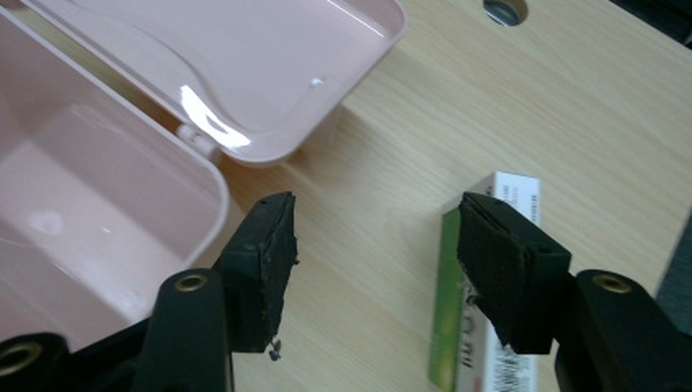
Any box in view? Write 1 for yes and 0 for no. 1
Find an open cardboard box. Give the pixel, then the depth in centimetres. No open cardboard box in view, so I can't say.
